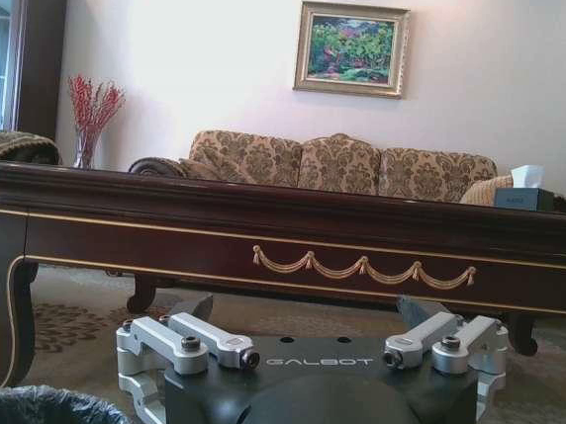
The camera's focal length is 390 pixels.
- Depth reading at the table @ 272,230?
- 2.6 ft
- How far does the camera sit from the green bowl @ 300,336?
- green bowl not visible
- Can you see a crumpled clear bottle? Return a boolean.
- false
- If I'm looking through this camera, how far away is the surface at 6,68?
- 8.3 ft
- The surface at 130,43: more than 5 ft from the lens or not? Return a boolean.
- true
